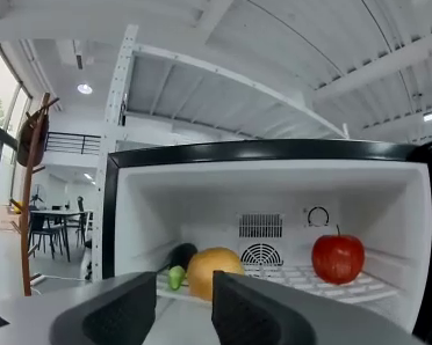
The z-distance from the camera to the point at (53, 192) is 4661 millimetres.
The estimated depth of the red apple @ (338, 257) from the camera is 206 millimetres.
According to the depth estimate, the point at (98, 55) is 3297 millimetres from the camera.
